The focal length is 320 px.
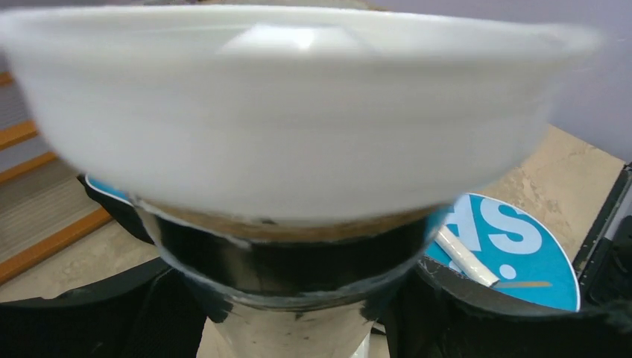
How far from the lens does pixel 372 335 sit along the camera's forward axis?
39.1 cm

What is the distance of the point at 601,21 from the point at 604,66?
0.263 ft

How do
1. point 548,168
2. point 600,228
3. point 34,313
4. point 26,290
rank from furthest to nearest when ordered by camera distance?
1. point 548,168
2. point 600,228
3. point 26,290
4. point 34,313

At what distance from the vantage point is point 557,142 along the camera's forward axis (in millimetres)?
641

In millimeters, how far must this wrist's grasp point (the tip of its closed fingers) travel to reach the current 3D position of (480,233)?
417

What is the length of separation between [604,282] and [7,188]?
88.8 cm

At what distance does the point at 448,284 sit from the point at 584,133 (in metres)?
0.789

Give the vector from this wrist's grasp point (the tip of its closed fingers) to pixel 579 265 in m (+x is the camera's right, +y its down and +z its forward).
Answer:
(0.388, 0.097, 0.317)

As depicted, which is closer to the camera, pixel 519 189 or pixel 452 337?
pixel 452 337

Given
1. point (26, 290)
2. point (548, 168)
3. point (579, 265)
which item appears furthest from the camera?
point (548, 168)

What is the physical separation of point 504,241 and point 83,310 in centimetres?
52.0

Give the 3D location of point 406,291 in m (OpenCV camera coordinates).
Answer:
(0.028, 0.036, 0.105)

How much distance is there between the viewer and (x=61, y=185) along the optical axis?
1.646 ft

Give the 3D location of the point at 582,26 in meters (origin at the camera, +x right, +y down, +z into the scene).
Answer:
(0.485, -0.288, 0.588)

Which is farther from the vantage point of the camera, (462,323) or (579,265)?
(579,265)

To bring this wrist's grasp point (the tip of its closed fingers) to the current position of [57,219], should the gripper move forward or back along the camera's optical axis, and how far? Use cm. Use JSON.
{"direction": "forward", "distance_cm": 31.6}

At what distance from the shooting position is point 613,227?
51.4 centimetres

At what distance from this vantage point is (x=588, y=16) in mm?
575

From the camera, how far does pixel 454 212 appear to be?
50.4 cm

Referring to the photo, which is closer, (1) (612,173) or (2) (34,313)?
(2) (34,313)

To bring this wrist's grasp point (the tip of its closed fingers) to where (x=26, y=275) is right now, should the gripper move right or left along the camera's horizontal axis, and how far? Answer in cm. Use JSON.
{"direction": "left", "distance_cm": 37.3}

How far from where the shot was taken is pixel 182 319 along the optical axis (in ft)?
0.346

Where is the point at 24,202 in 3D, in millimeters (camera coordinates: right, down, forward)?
(-447, 31, 478)

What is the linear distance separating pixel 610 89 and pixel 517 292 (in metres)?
0.472

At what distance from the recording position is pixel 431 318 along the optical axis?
8.8cm

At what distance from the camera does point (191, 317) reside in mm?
112

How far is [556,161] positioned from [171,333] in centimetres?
71.7
